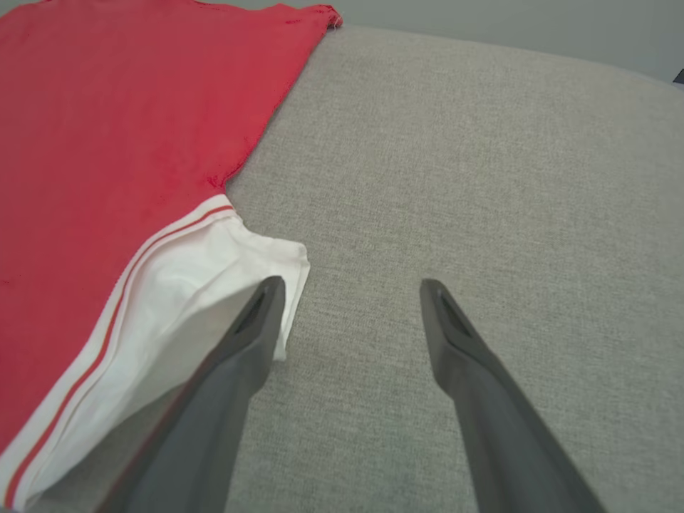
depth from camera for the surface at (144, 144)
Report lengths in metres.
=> 0.226
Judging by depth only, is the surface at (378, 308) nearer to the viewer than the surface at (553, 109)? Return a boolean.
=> true
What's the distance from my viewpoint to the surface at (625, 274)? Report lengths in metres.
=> 0.194
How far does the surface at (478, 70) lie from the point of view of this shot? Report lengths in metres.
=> 0.300
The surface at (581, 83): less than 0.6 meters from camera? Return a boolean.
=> true
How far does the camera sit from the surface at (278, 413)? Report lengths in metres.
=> 0.153
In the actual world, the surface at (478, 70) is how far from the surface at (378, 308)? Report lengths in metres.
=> 0.246
